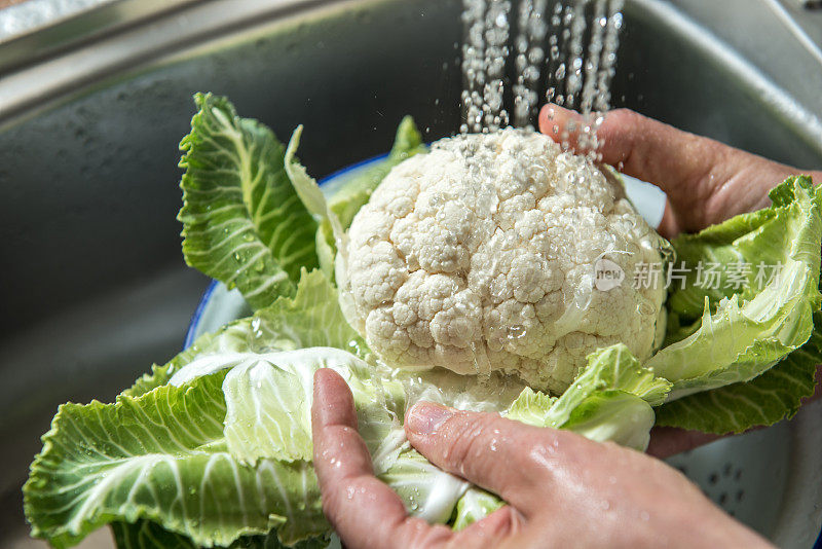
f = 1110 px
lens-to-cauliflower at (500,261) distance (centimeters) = 50
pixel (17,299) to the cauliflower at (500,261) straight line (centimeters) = 32
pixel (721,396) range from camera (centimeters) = 54
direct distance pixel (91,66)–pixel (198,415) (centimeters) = 24
